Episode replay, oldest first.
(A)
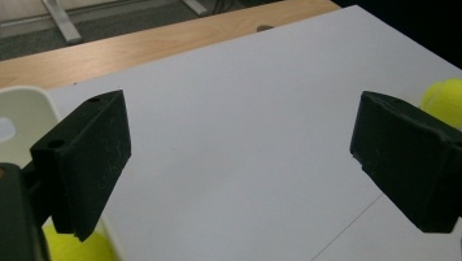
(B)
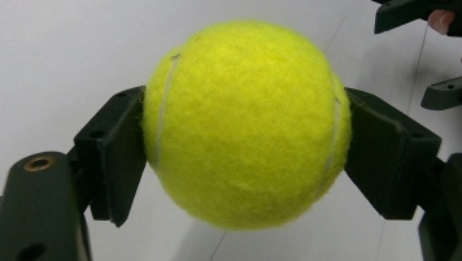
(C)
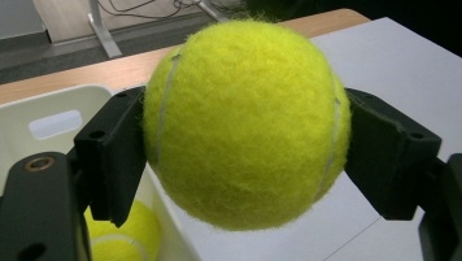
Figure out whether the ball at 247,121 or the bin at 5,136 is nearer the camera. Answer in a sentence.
That would be the ball.

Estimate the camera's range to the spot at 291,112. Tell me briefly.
Looks like 2.4 inches.

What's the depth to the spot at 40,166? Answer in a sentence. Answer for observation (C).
I'd estimate 2.9 inches.

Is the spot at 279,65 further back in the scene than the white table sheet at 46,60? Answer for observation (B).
Nope

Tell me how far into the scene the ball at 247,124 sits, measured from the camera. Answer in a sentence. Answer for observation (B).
The depth is 2.3 inches.

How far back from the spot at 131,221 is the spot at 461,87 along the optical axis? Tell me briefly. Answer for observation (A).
5.1 inches more distance.

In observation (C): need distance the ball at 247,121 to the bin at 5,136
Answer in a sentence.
I get 9.6 inches.

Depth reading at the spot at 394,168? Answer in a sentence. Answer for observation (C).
That's 3.0 inches.

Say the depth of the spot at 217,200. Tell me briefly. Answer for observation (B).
Roughly 2.6 inches.

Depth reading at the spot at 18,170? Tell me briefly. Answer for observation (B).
Approximately 2.6 inches.

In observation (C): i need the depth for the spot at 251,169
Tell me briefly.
About 2.4 inches.

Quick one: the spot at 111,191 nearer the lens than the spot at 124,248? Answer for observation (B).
Yep

